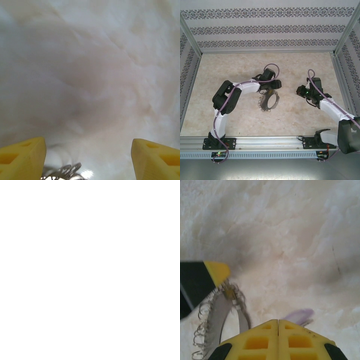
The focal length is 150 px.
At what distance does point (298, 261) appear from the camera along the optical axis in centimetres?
19.1

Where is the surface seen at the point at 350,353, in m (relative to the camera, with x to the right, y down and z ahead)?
(0.081, 0.084, 0.142)

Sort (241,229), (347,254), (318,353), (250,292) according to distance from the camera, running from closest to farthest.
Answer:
(318,353), (347,254), (250,292), (241,229)

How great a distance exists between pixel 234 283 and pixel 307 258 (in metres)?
0.140

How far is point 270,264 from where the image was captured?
21.8cm

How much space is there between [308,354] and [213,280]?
150mm

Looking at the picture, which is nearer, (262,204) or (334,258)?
(334,258)

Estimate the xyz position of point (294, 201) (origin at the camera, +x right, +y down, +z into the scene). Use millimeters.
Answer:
(35, -96, 204)

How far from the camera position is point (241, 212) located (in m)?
0.274

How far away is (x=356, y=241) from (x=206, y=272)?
172mm

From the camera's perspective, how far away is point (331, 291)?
161mm

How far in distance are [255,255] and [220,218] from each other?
5.42 inches

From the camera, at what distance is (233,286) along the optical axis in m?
0.264

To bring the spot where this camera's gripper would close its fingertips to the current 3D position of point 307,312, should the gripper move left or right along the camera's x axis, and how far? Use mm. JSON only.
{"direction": "right", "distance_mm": 40}

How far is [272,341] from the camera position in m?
0.065

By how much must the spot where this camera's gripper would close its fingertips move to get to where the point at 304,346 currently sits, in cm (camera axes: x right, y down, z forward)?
(1.1, 0.1, -2.2)

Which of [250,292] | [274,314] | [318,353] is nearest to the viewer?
[318,353]

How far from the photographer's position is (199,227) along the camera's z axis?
14.45 inches

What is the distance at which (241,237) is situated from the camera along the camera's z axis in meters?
0.267

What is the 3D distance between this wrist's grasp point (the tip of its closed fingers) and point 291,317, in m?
0.100

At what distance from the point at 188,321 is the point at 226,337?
0.143m

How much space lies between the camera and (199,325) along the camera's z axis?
31.9 cm

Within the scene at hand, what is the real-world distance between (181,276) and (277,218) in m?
0.147

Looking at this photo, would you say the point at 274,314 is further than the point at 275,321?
Yes

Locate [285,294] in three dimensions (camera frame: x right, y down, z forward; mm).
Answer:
(21, 32, 196)

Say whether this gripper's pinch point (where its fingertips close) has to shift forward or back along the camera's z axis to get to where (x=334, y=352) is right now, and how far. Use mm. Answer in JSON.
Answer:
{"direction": "back", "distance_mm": 38}

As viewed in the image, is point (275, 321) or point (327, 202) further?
point (327, 202)
